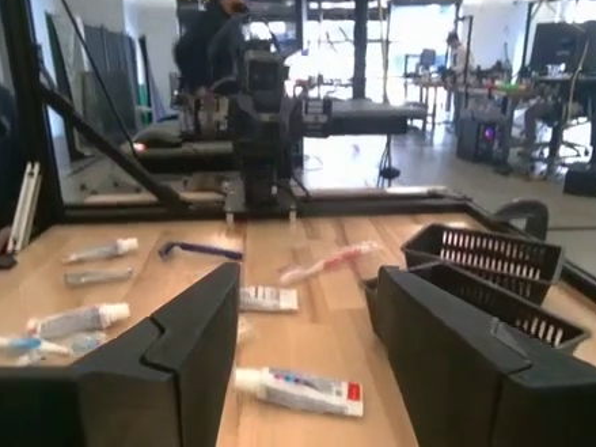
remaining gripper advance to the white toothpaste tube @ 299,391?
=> 17.0 centimetres
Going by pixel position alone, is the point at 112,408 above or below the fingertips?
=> below
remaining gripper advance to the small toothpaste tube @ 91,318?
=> 27.8 centimetres
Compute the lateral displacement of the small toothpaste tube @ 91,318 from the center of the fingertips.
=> left 19.6 centimetres
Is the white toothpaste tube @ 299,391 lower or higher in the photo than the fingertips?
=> lower
